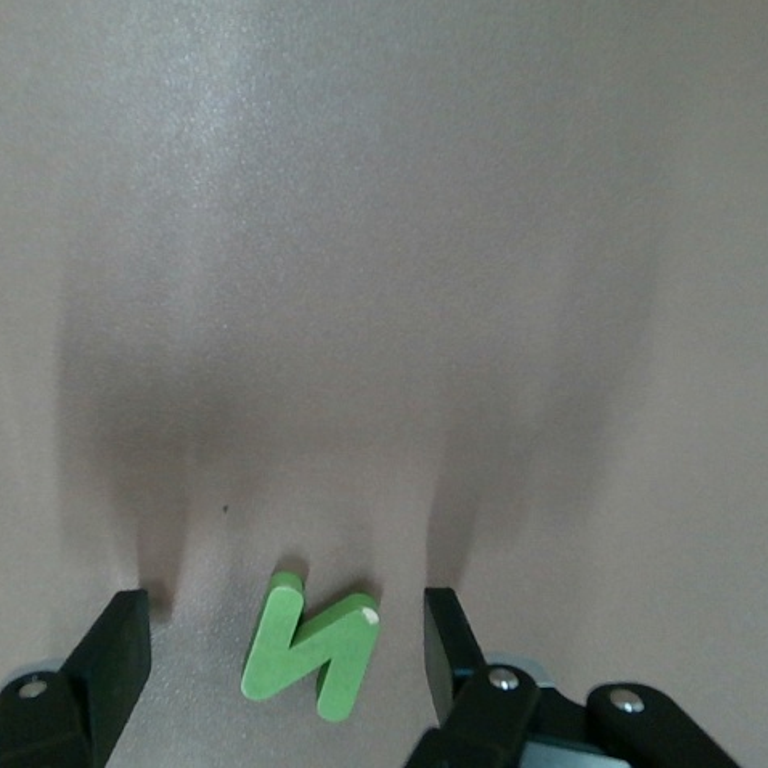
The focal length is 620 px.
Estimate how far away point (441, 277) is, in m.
0.155
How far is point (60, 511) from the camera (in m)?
0.158
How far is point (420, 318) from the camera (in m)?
0.156
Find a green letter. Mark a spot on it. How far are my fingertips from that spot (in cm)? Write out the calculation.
Where the fingertips would meet: at (285, 611), depth ≈ 16.4 cm
Green letter: at (314, 646), depth ≈ 15.7 cm
Forward = object depth - fingertip depth = 15.7 - 16.4 = -0.7 cm
Right of the fingertips ≈ 0.8 cm
Down from the fingertips ≈ 0.6 cm
Straight-line distance = sqrt(forward^2 + right^2 + down^2) = sqrt((-0.7)^2 + 0.8^2 + 0.6^2) = 1.2 cm
